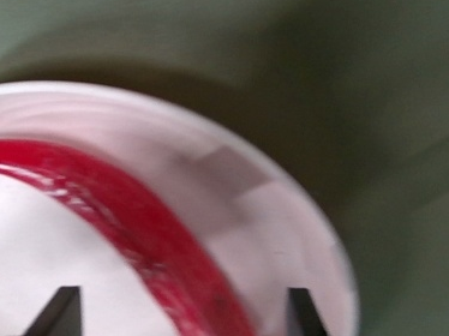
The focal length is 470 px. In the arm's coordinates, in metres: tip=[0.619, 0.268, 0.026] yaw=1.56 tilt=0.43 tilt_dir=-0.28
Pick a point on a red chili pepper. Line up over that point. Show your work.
Red chili pepper: at (181, 276)
Going straight down, the gripper lands at: (184, 307)
Offset right in the picture ≈ 0.000 m
Offset up in the picture ≈ 0.015 m
Picture right, in the arm's axes = (cos(yaw), sin(yaw)) = (cos(1.56), sin(1.56)) = (0.011, 1.000)
Picture up, in the arm's axes = (-sin(yaw), cos(yaw)) = (-1.000, 0.011)
Move = offset right · picture right + offset up · picture up = 0.000 · (0.011, 1.000) + 0.015 · (-1.000, 0.011) = (-0.015, 0.000) m
Goal = tip + move = (0.619, 0.268) + (-0.015, 0.000) = (0.604, 0.268) m
Distance to move = √((-0.015)² + 0.000²) = 0.015 m
Lined up before moving (within 0.02 m)? 0.015 < 0.02, so yes
